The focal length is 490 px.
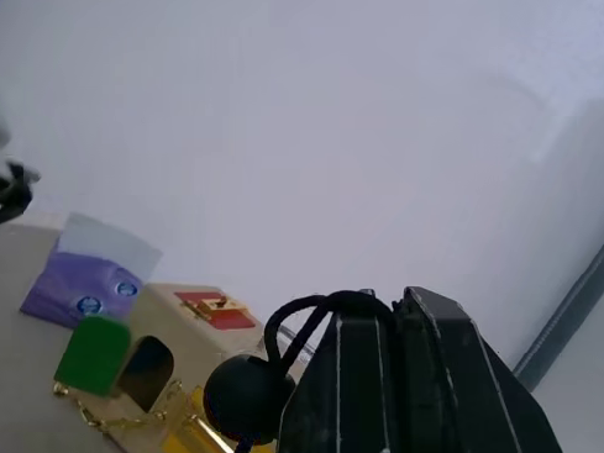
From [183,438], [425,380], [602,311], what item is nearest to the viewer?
[425,380]

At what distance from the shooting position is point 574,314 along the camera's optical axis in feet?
2.04

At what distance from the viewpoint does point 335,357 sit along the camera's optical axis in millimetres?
72

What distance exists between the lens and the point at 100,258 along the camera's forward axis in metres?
0.55

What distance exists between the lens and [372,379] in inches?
2.60

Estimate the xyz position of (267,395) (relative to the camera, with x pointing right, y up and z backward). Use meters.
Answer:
(-0.006, -0.031, -0.089)

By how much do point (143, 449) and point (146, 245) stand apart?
0.789 feet

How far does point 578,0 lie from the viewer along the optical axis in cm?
62.3

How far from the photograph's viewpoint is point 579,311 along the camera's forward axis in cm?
61.8

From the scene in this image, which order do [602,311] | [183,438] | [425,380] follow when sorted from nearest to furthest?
[425,380] < [183,438] < [602,311]

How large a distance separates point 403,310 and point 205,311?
370 millimetres

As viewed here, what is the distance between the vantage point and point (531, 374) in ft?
2.12

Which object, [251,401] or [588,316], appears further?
[588,316]

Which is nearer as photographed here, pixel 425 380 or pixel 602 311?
pixel 425 380

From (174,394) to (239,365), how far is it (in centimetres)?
33.6

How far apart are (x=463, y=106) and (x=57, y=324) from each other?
0.56 meters

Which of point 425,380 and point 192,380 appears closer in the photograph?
point 425,380

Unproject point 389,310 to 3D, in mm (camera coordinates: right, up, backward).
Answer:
(15, -15, -84)

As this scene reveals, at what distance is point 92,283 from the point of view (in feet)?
1.72

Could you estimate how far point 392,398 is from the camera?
6.4 centimetres

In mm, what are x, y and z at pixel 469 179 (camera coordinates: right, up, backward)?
(231, 64, -664)

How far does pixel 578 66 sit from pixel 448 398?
2.303 ft

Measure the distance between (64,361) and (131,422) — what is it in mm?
76
